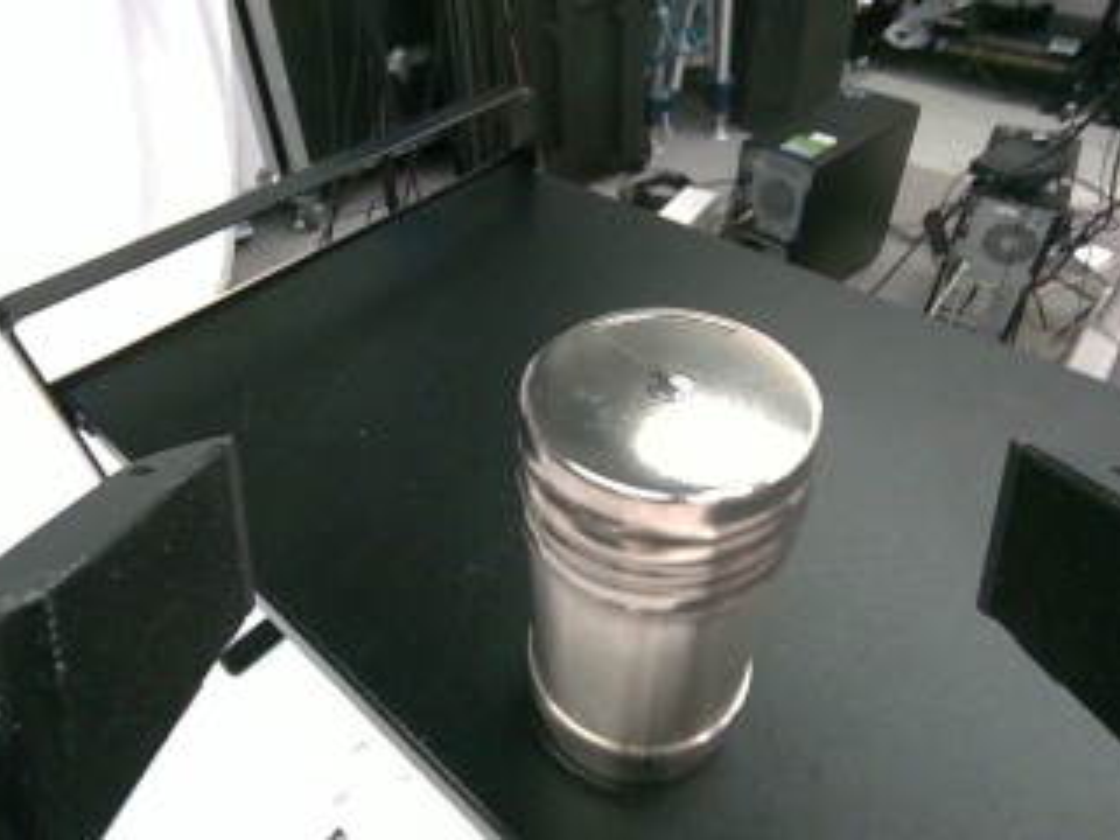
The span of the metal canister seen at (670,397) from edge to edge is 3.5 cm.
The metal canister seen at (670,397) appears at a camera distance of 10.1 cm.
